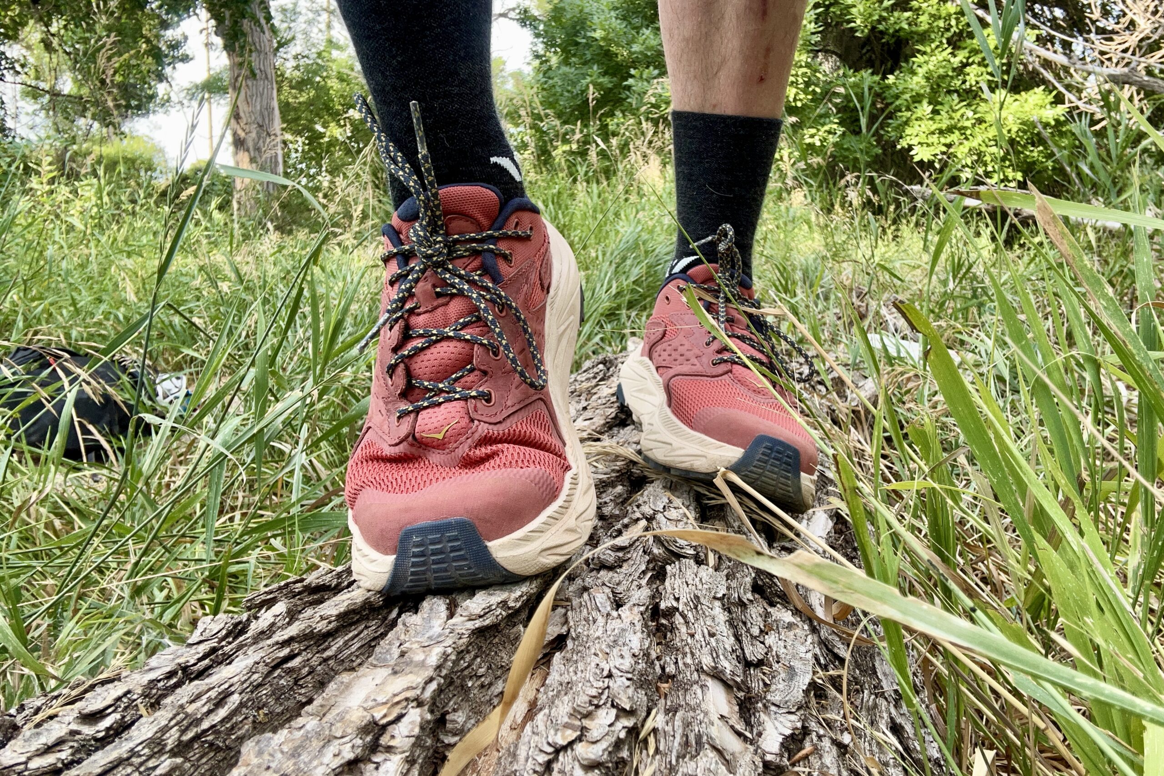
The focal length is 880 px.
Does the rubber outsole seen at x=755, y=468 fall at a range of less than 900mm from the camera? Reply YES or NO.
YES
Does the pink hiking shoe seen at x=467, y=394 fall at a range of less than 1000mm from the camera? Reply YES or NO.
YES
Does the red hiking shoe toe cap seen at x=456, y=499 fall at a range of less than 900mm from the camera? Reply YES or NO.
YES
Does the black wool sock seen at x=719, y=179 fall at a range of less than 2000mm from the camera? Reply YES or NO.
YES
